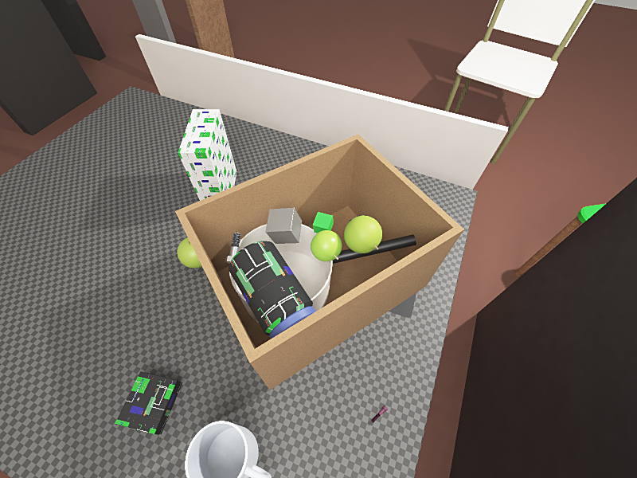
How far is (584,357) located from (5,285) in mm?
1267

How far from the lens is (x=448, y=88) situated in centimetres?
238.6

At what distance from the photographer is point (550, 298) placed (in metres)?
0.849

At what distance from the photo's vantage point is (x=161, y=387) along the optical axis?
1.838 feet

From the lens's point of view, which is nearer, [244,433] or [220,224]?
[244,433]

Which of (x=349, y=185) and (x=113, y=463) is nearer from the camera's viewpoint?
(x=113, y=463)

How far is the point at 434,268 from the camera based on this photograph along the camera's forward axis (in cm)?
62.3

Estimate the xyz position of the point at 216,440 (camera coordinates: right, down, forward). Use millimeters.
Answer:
(-175, 348, 537)

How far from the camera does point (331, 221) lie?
0.628 m

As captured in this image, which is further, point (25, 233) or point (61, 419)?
point (25, 233)

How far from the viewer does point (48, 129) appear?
6.774ft

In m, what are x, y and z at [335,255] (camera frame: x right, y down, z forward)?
(0.032, 0.030, 0.580)

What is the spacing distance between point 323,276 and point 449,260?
12.11 inches

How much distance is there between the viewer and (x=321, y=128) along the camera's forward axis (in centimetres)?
109.0

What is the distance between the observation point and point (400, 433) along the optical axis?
54.9 centimetres

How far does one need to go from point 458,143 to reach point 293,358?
2.546 ft

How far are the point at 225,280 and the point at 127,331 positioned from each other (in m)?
0.220
